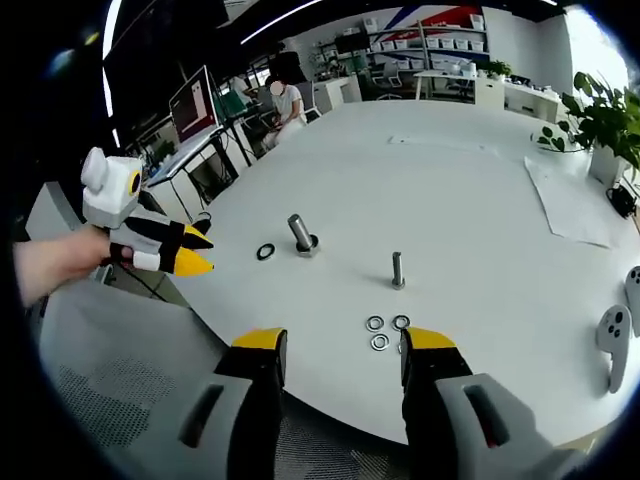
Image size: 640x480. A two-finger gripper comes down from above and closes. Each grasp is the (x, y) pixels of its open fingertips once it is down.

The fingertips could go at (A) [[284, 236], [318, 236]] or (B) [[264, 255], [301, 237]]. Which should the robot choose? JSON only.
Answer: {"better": "A", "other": "finger_hits_object"}

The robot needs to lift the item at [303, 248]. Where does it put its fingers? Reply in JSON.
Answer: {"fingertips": [[288, 251], [313, 218]]}

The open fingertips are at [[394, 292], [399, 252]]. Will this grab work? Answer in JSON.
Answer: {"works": true}

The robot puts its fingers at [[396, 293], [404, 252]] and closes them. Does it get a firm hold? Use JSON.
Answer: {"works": true}

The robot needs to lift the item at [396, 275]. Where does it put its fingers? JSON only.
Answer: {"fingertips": [[376, 276], [418, 266]]}

